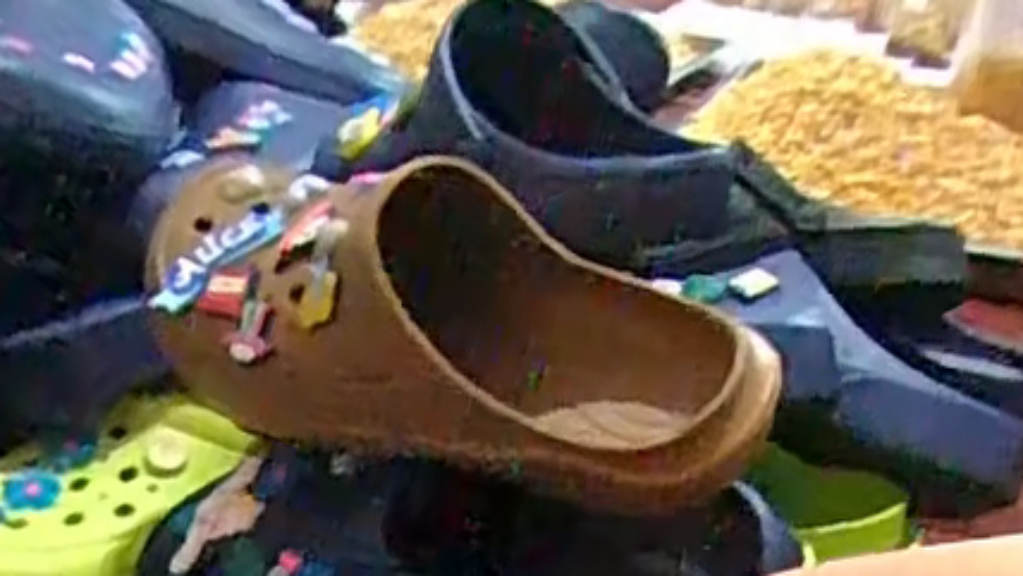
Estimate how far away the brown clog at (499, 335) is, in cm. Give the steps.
Edges: (146, 250), (782, 390)
Actual size ≈ 27.1 cm
Size in pixels = √((782 - 146)² + (390 - 250)²) = 651 px
Focal length ≈ 1350 px
Distance = focal length × actual size / size in pixels = 1350 × 27.1 / 651 = 56.2 cm
